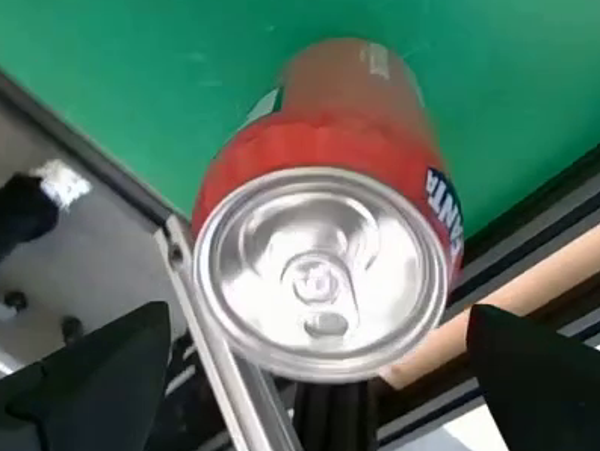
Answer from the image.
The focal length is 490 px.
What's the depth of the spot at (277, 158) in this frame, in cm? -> It's about 10.0 centimetres away.
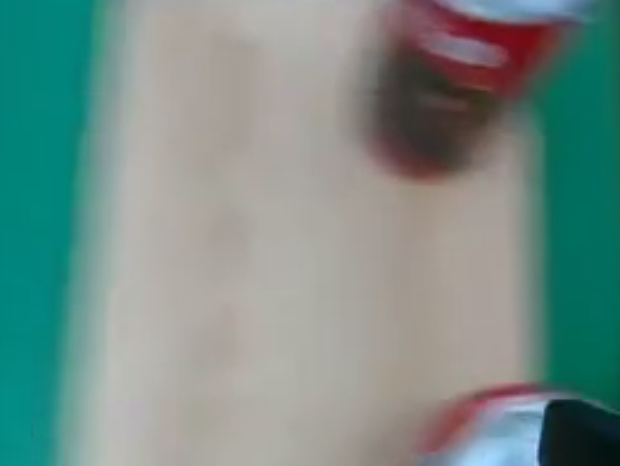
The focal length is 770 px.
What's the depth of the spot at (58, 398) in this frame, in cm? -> It's about 37.9 centimetres away.
